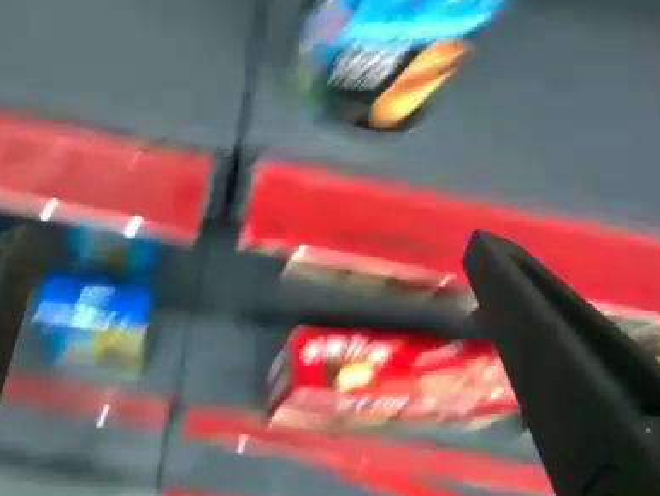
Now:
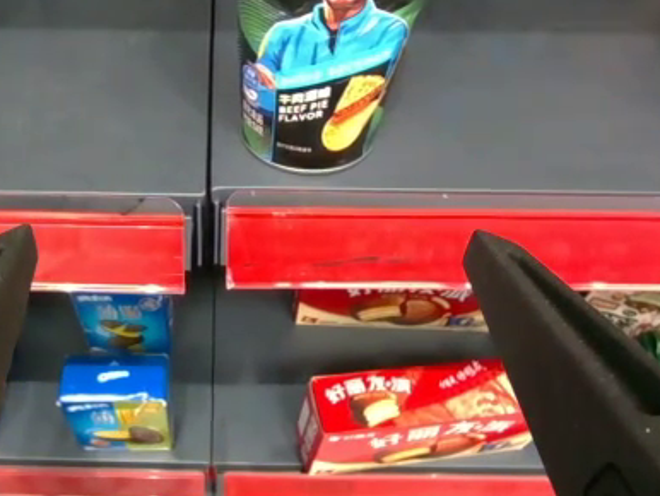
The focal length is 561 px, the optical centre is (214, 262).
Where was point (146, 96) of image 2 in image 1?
[186, 14]
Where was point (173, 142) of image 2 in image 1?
[209, 75]
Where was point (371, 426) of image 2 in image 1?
[343, 387]
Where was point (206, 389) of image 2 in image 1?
[183, 318]
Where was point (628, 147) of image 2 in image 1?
out of view
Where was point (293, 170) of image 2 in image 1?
[337, 129]
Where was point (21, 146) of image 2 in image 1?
[40, 46]
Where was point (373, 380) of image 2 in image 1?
[353, 343]
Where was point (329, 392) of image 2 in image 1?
[308, 347]
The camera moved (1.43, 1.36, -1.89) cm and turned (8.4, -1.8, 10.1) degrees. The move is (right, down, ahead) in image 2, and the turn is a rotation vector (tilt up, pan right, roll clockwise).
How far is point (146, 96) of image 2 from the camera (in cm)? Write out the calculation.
In image 1: (186, 14)
Lens distortion: small
Corrected for the turn = (186, 14) rotated by (-8.4, 1.8, -10.1) degrees = (171, 114)
Parallax in x = 171 - 146 = 25 px
Pixels from centre = 171 - 214 = -43 px
Depth = (focal length * move right - pixels from centre * move ahead) / parallax = (561 * 1.43 - (-43) * (-1.89)) / 25 = (802.23 - 81.27) / 25 = 720.96 / 25 = 28.8 cm
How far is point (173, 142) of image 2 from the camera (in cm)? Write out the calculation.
In image 1: (209, 75)
Lens distortion: small
Corrected for the turn = (209, 75) rotated by (-8.4, 1.8, -10.1) degrees = (202, 164)
Parallax in x = 202 - 173 = 29 px
Pixels from centre = 202 - 214 = -12 px
Depth = (focal length * move right - pixels from centre * move ahead) / parallax = (561 * 1.43 - (-12) * (-1.89)) / 29 = (802.23 - 22.68) / 29 = 779.55 / 29 = 26.9 cm
